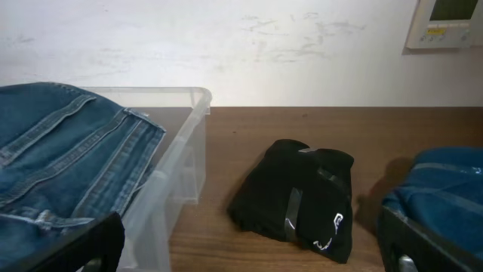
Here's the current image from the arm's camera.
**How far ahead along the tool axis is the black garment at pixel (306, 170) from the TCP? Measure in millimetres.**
About 192 mm along the axis.

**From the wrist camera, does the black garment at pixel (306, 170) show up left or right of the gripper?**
My answer: right.

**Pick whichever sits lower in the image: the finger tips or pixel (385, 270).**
In the image, pixel (385, 270) appears lower than the finger tips.

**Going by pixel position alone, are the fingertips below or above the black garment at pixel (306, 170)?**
In the photo, the fingertips are below the black garment at pixel (306, 170).

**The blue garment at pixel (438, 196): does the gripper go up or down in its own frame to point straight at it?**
To aim directly at the blue garment at pixel (438, 196), the end effector must shift, in its own frame, down.

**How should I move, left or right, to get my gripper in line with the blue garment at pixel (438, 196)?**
Should be right.

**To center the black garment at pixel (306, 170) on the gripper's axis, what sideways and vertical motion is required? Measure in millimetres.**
Move 83 mm to the right and 98 mm down.

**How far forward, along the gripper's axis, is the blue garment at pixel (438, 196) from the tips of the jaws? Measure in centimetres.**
Around 14 cm to go.

